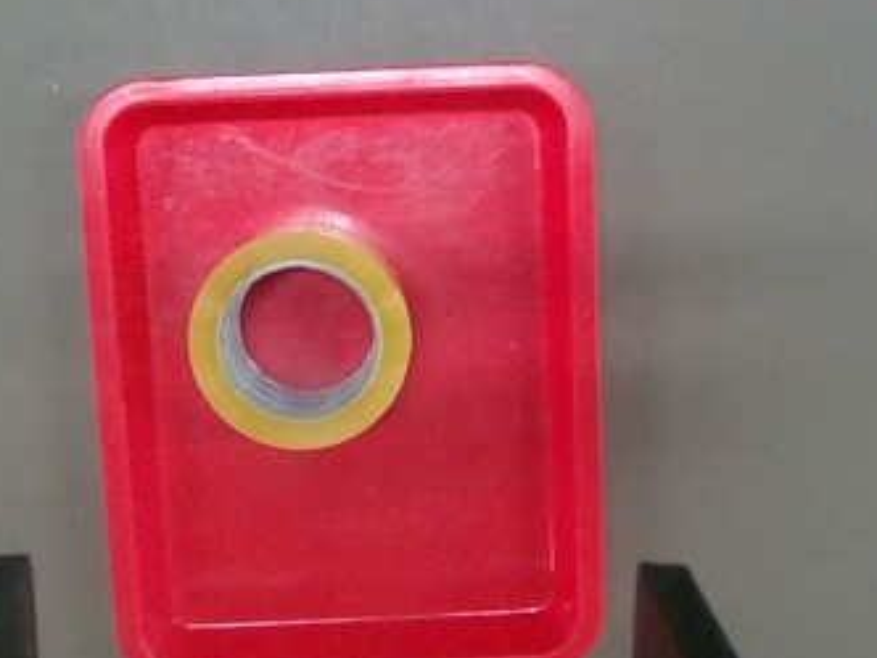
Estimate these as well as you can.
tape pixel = (212, 371)
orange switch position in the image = not in frame
